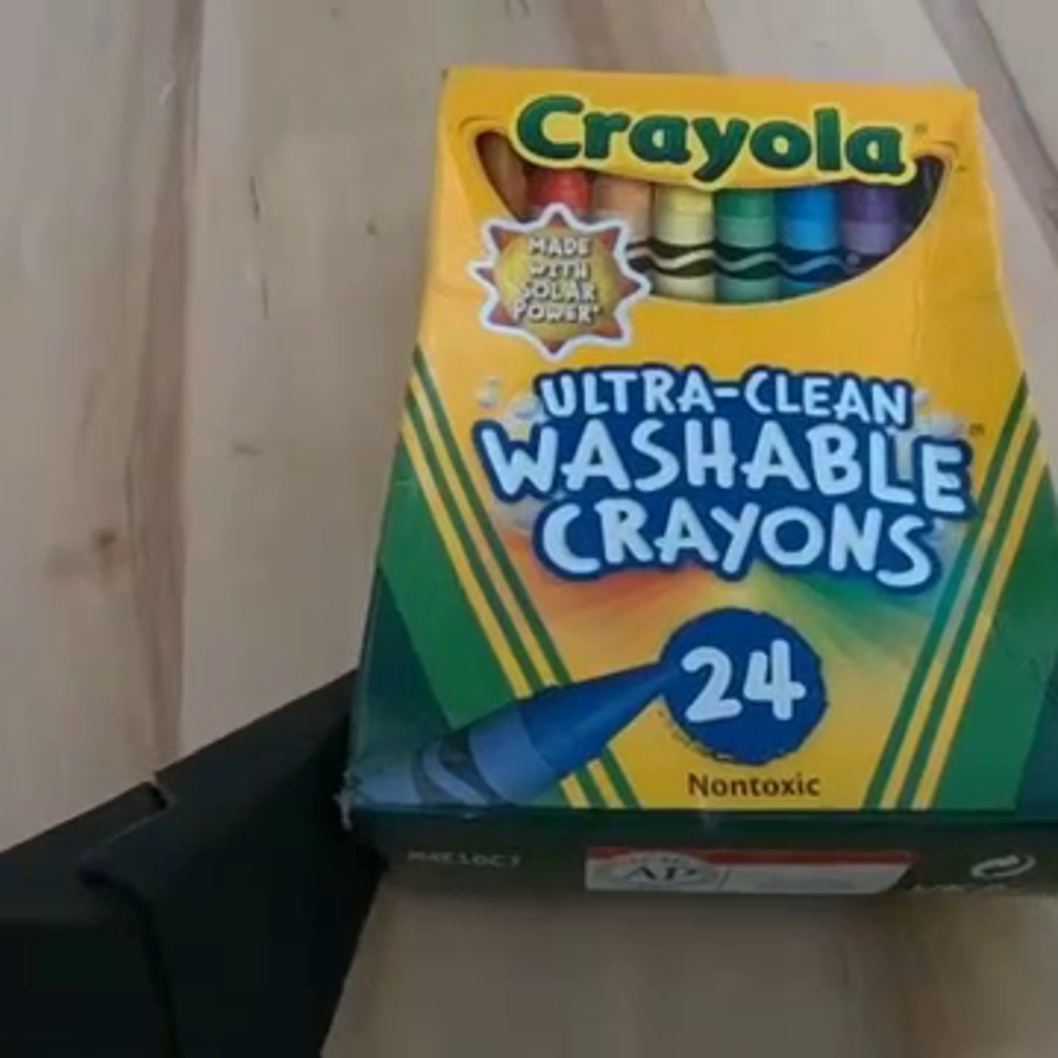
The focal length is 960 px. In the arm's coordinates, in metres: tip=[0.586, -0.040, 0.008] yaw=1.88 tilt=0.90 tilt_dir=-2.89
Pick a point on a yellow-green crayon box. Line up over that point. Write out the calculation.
Yellow-green crayon box: at (727, 671)
Spot straight below the gripper: (731, 701)
Error right in the picture ≈ -0.005 m
Error up in the picture ≈ -0.006 m (as if seen from straight overhead; perspective puts the point's pixel above the landing spot)
Picture right, in the arm's axes = (cos(yaw), sin(yaw)) = (cos(1.88), sin(1.88)) = (-0.304, 0.953)
Picture up, in the arm's axes = (-sin(yaw), cos(yaw)) = (-0.953, -0.304)
Move = error right · picture right + error up · picture up = -0.005 · (-0.304, 0.953) + (-0.006) · (-0.953, -0.304) = (0.007, -0.003) m
Goal = tip + move = (0.586, -0.040) + (0.007, -0.003) = (0.593, -0.043) m
Length of the move = √(0.007² + (-0.003)²) = 0.008 m
Lined up to begin with (within 0.02 m)? 0.008 < 0.02, so yes
